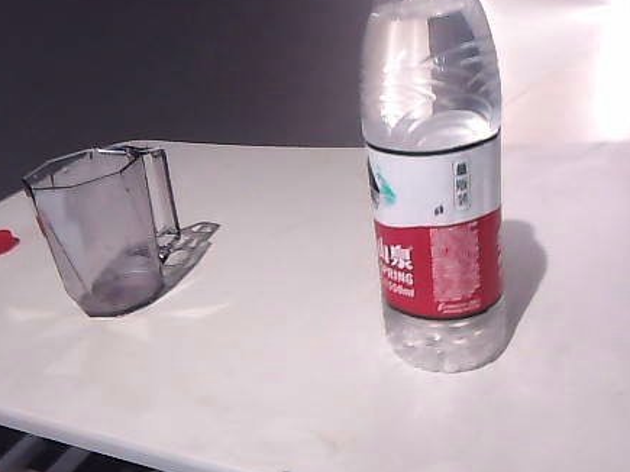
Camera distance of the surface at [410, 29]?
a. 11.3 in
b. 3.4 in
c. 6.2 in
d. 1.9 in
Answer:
a
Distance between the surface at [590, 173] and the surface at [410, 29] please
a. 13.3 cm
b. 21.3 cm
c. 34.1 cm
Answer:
c
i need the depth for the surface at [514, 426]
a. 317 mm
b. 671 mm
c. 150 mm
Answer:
a
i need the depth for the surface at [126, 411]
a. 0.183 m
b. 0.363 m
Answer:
b
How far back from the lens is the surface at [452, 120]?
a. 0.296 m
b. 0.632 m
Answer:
a
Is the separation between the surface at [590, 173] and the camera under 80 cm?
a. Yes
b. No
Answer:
a
